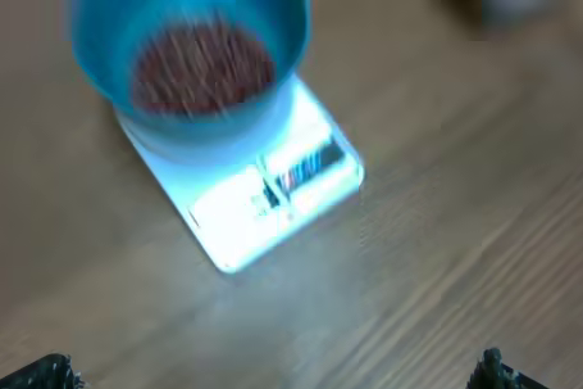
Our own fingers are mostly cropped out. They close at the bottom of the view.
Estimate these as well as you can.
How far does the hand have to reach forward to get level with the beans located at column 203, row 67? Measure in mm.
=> 280 mm
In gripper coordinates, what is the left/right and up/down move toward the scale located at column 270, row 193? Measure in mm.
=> left: 6 mm, down: 51 mm
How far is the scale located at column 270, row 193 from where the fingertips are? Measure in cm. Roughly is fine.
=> 26 cm
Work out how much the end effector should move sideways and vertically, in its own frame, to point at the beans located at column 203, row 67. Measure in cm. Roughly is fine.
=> left: 6 cm, up: 4 cm
